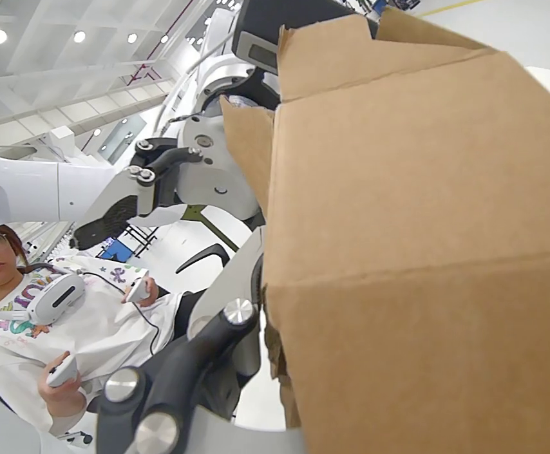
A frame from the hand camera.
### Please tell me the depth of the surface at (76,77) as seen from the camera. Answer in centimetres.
526.5 cm

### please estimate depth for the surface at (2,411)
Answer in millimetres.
368 mm

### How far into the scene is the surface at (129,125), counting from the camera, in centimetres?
574.5 cm

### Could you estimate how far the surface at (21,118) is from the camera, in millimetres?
4754 mm

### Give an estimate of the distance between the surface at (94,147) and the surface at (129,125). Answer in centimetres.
75.2 cm

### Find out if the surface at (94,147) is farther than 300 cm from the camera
yes

